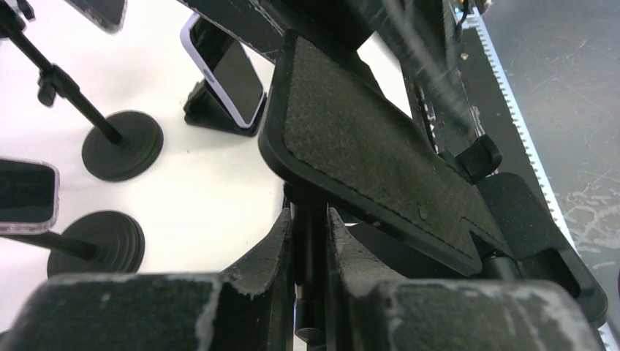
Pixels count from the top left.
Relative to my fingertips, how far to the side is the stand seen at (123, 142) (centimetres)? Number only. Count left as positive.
26.5
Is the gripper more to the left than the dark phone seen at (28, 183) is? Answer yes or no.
No
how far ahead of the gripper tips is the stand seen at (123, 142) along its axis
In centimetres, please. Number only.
23.8
